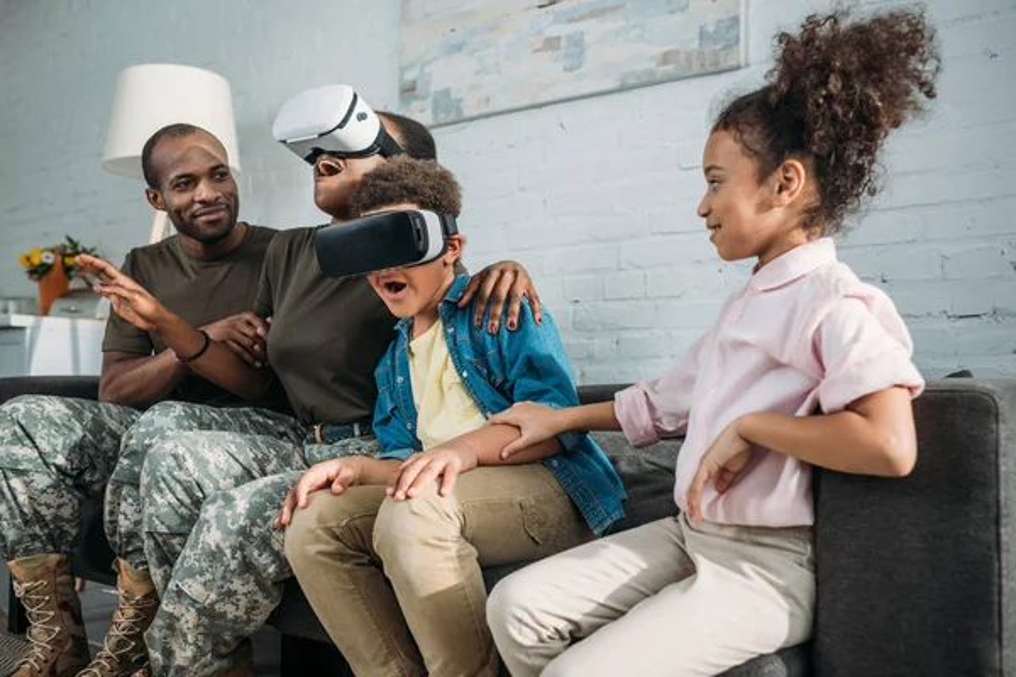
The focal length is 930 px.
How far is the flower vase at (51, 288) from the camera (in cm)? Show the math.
Opposite edges: (60, 254), (41, 315)
True size ≈ 22.2 cm
Size in pixels = √((60 - 41)² + (315 - 254)²) = 64 px
Distance from the camera = focal length × true size / size in pixels = 930 × 22.2 / 64 = 322.6 cm
